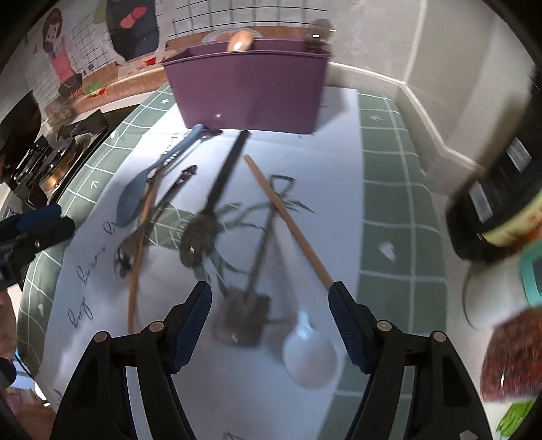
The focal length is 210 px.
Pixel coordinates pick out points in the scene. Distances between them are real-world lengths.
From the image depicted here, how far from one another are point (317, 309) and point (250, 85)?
219 mm

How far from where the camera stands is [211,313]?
13.8 cm

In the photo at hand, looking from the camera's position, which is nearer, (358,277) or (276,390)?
(276,390)

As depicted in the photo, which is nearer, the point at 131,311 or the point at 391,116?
the point at 131,311

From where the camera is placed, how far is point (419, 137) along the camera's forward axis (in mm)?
187

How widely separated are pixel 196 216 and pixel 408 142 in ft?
0.828

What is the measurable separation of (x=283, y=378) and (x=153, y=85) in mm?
559

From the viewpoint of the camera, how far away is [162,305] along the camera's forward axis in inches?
5.46

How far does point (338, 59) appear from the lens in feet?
0.816

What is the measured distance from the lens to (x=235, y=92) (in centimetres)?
18.9

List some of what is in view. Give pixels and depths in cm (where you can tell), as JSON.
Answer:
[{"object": "red-topped container", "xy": [512, 359]}, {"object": "small spatula", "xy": [242, 318], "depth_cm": 13.6}, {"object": "black-handled brush", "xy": [220, 186], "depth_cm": 19.3}, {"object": "wall", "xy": [440, 51]}, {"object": "stove", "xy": [51, 159]}, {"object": "purple bin", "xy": [247, 88], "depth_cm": 18.4}]

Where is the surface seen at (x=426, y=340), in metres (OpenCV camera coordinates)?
(0.065, 0.046, 0.059)

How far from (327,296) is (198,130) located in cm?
23.8

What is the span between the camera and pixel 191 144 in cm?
22.7

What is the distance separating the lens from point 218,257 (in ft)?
0.524

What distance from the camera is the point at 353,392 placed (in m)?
0.103

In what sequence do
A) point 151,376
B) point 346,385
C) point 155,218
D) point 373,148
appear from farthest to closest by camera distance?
point 373,148 > point 155,218 > point 346,385 > point 151,376

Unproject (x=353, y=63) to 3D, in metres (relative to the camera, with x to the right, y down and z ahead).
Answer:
(0.140, -0.281, 0.247)
